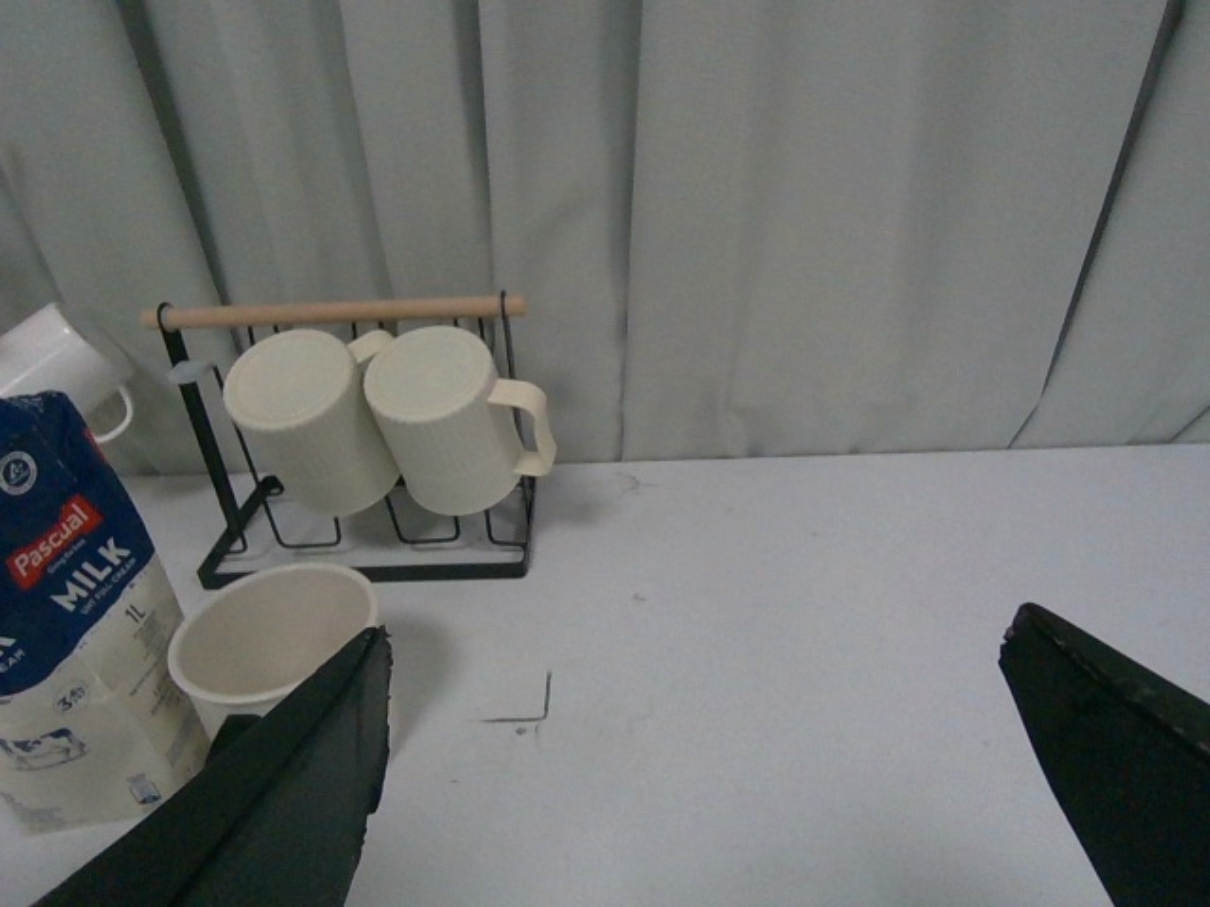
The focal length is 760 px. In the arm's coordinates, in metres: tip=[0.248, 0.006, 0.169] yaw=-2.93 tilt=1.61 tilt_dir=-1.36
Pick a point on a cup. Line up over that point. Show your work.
Cup: at (278, 622)
Spot straight below the gripper: below the image
Error right in the image ≈ -0.191 m
Error up in the image ≈ 0.235 m
Image right, in the arm's axes = (cos(yaw), sin(yaw)) = (cos(-2.93), sin(-2.93)) = (-0.978, -0.210)
Image up, in the arm's axes = (-sin(yaw), cos(yaw)) = (0.210, -0.978)
Move = error right · image right + error up · image up = -0.191 · (-0.978, -0.210) + 0.235 · (0.210, -0.978) = (0.236, -0.190) m
Target = tip + move = (0.248, 0.006) + (0.236, -0.190) = (0.484, -0.184) m
Length of the move = √(0.236² + (-0.190)²) = 0.303 m
Lined up already (within 0.02 m)? 0.303 ≥ 0.02, so no
